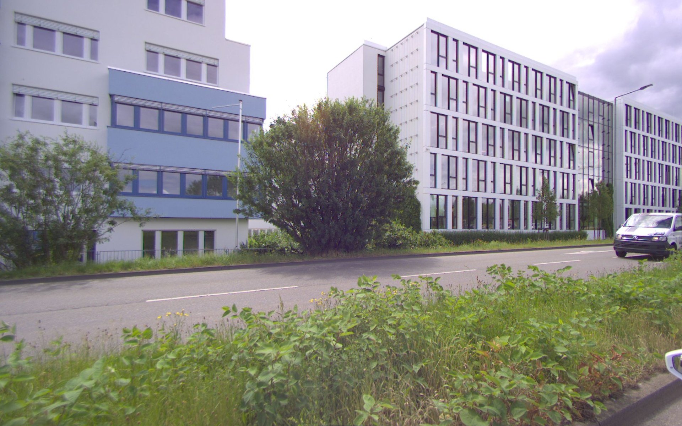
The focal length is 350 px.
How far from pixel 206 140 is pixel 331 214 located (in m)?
12.8

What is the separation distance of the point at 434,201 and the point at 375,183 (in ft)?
62.5

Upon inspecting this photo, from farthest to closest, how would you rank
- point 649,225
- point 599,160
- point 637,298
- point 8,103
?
point 599,160 → point 8,103 → point 649,225 → point 637,298

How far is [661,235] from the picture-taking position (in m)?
14.5

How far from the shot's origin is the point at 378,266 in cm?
1080

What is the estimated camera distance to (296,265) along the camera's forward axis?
35.8 ft

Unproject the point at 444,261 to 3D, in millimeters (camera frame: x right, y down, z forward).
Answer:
(3498, 1525, 12171)

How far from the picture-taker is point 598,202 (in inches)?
1437

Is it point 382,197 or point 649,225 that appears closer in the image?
point 382,197

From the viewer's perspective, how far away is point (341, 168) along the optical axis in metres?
13.7

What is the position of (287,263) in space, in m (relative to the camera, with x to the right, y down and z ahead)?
(-1.76, 1.48, 11.09)

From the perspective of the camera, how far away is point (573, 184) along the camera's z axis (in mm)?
42752

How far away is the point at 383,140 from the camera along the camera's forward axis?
46.1 feet

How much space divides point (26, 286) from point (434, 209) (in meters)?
28.2

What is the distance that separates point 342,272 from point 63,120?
1940 cm

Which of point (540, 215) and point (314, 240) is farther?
point (540, 215)

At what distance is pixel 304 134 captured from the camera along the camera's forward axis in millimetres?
11358

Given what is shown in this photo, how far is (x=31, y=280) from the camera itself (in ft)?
26.4

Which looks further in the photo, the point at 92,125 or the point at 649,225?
the point at 92,125

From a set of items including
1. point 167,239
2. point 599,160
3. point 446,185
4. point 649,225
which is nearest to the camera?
point 649,225

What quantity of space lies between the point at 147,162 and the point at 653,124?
6943cm

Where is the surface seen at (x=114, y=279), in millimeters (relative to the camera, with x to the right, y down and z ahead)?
(-5327, 1439, 8120)

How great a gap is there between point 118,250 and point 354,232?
49.6ft
